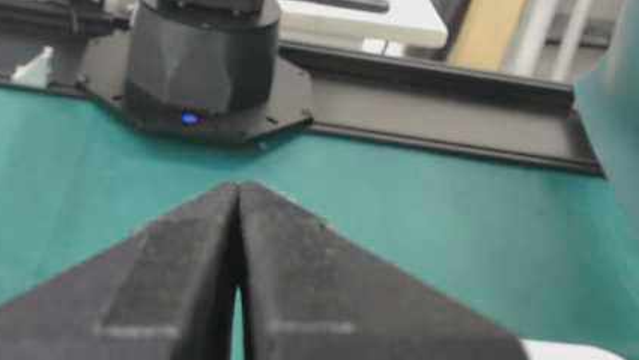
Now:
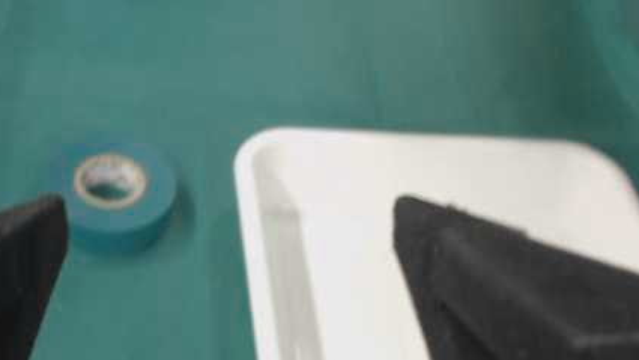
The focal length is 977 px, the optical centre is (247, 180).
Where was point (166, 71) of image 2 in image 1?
hidden
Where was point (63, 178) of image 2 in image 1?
out of view
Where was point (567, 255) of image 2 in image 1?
on the gripper
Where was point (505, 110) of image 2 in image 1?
[528, 319]
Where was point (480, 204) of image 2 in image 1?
out of view
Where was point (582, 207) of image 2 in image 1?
out of view
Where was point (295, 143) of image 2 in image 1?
hidden
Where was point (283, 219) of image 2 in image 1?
out of view
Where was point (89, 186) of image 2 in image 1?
out of view
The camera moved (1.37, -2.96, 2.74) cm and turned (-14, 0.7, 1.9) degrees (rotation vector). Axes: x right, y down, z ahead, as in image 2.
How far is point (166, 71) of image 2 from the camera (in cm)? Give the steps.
In image 1: hidden, so can't triangulate
Estimated depth ≈ 59.7 cm
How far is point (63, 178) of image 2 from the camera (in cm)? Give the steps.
In image 1: out of view, so can't triangulate
Estimated depth ≈ 49.9 cm
